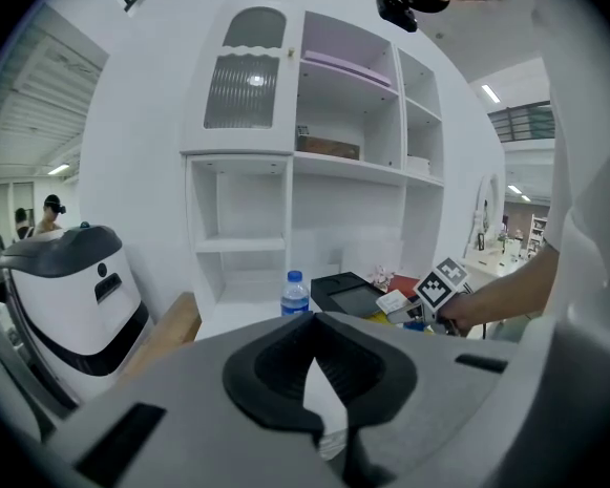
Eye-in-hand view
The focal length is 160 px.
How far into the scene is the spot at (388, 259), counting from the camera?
0.833 m.
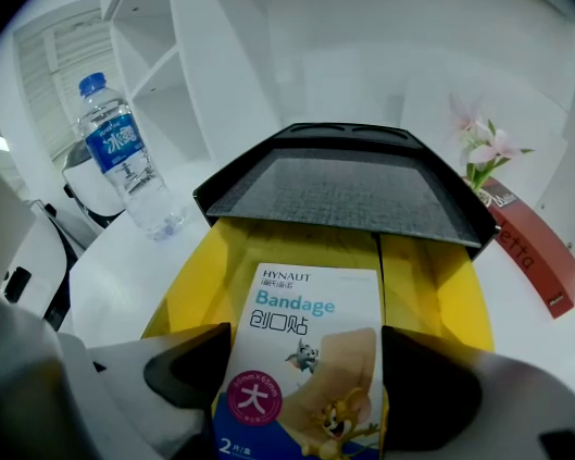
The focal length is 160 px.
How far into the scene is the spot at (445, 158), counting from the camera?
0.243 m.
